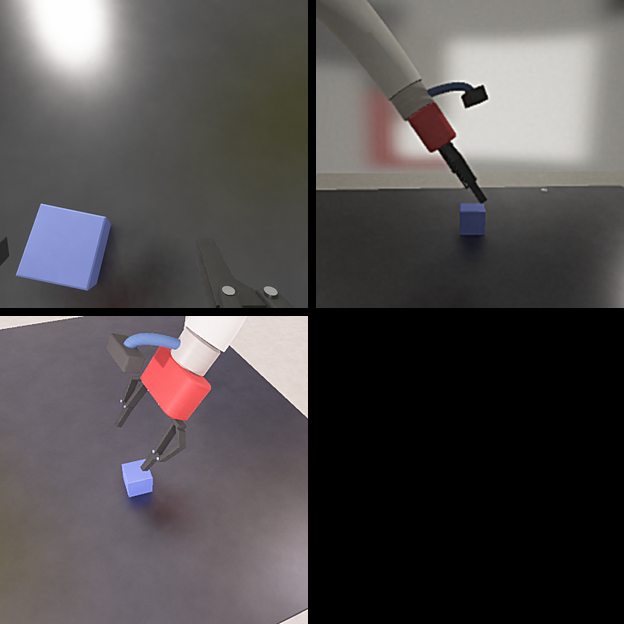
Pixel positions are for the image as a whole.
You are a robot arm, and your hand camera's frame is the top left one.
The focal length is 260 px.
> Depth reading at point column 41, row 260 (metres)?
0.165 meters
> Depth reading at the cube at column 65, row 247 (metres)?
0.169 meters
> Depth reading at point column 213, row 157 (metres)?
0.248 meters
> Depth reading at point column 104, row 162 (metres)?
0.238 meters
